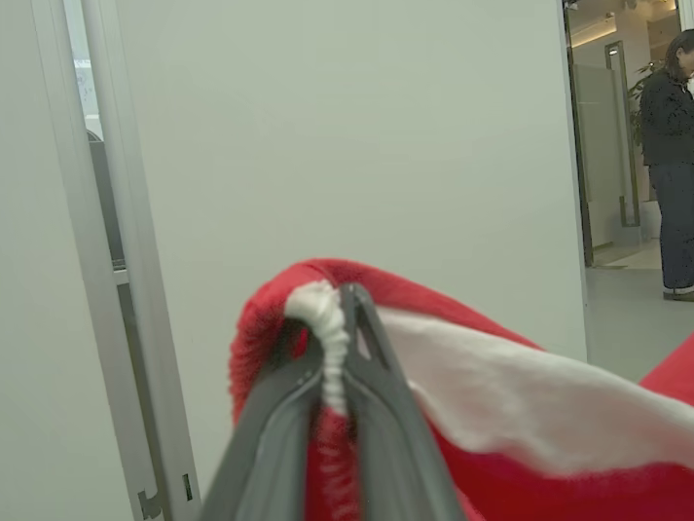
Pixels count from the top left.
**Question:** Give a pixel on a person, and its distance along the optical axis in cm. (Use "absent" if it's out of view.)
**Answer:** <676, 162>, 274.1 cm

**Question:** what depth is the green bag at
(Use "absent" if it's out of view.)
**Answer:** absent

